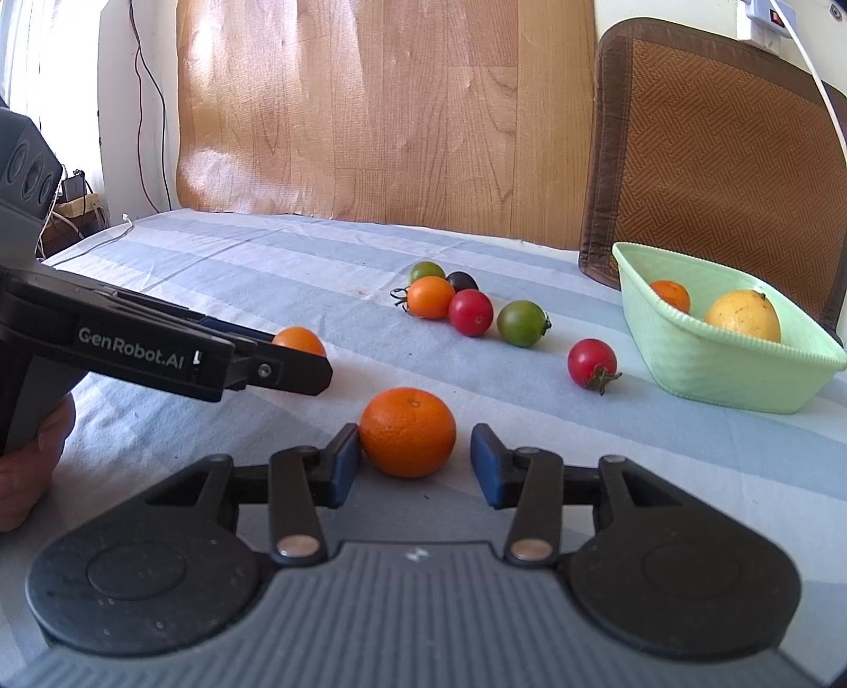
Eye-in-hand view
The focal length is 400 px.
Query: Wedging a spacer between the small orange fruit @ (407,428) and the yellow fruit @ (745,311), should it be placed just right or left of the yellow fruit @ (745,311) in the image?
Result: left
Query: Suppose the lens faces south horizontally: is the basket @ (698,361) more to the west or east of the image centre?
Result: west
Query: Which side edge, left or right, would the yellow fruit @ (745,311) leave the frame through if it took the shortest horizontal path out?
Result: right
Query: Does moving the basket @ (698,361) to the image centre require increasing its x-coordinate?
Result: no
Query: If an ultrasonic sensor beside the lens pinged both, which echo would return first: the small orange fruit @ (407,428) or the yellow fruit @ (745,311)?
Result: the small orange fruit
